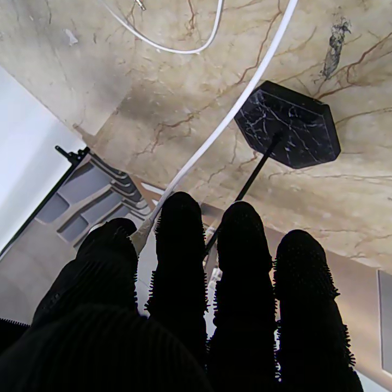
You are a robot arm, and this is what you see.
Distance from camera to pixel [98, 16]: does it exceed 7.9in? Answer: yes
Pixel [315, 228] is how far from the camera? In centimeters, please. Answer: 43.0
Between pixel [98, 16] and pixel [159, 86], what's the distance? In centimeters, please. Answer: 9.1
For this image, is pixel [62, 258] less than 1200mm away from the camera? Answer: yes
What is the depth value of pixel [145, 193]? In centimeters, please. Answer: 87.0
